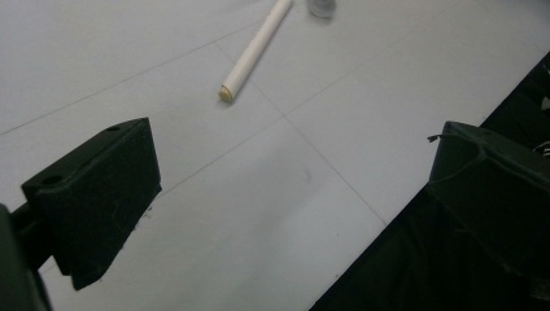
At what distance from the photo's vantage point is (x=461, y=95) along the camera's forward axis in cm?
25.8

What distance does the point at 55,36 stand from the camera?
0.215m

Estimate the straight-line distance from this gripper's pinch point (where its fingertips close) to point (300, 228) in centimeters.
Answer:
8.8

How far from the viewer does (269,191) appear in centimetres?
18.6

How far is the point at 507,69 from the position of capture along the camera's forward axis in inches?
11.36

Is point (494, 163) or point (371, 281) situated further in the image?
point (371, 281)

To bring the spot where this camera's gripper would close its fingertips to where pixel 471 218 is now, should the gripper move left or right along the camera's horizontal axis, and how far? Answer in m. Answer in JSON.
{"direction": "right", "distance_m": 0.047}

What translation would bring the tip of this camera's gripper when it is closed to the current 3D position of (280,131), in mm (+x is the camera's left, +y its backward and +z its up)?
(1, -100, 13)

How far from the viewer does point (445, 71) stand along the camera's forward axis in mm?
269

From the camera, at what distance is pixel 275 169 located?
0.637 ft

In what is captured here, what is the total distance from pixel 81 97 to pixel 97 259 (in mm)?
174

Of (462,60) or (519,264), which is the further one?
(462,60)

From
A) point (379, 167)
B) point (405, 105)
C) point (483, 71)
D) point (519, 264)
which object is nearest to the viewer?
point (519, 264)

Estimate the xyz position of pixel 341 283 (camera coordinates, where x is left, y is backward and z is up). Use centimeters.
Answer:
(-4.0, -16.8, -7.6)

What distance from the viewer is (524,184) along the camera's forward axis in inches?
2.37

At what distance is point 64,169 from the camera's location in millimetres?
61

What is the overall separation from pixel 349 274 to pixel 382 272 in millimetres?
22

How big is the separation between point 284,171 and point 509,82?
258 millimetres

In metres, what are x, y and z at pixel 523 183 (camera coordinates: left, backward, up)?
(-0.054, -0.060, -0.006)

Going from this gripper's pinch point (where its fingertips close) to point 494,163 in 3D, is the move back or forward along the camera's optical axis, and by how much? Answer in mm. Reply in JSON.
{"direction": "back", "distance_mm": 41}

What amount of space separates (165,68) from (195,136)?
6.7cm

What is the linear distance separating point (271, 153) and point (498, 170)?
14.4cm

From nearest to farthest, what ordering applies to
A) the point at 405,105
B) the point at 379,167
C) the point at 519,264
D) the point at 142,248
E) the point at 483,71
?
the point at 519,264 → the point at 142,248 → the point at 379,167 → the point at 405,105 → the point at 483,71

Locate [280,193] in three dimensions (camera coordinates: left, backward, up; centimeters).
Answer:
(-0.4, -18.7, -2.5)

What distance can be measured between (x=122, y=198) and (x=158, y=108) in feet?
0.470

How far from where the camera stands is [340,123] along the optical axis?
221mm

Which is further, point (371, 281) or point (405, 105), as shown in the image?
point (405, 105)
